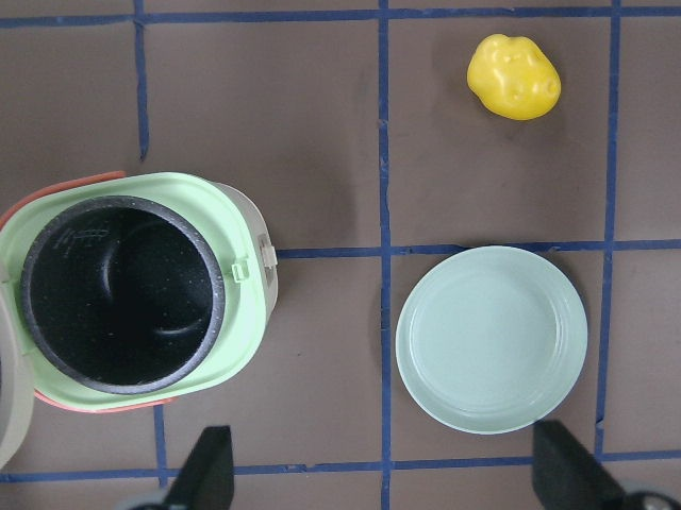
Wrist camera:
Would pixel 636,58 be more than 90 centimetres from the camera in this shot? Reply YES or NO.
NO
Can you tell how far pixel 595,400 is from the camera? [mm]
550
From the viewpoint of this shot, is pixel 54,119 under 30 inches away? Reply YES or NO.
YES
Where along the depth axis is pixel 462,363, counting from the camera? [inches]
21.0
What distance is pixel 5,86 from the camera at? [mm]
492
